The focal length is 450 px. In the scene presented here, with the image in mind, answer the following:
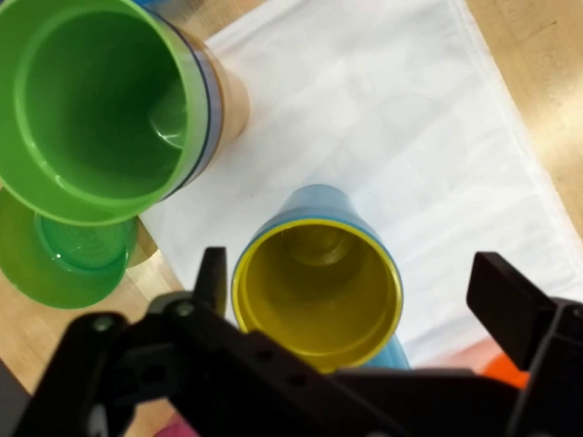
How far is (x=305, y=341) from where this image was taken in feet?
0.866

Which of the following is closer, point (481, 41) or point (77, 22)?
point (77, 22)

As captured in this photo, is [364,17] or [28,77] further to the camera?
[364,17]

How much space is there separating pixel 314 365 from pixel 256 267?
0.064 metres

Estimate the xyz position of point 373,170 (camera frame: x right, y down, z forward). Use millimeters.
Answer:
(66, -39, 365)

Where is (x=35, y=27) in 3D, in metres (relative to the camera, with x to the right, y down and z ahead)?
(-0.101, -0.076, 0.172)

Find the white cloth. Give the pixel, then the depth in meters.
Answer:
(366, 110), 0.353 meters

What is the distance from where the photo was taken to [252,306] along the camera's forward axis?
25.4 centimetres

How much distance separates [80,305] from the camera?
0.367 meters

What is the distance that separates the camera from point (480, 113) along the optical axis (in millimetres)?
348

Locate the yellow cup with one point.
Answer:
(317,303)

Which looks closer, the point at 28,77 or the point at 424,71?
the point at 28,77

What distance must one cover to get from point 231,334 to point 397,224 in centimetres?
29.6

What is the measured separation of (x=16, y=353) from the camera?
443 millimetres

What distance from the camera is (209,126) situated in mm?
190

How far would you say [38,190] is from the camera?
0.184m

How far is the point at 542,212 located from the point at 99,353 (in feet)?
1.187

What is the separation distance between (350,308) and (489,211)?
0.157 metres

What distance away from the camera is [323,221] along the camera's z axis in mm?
221
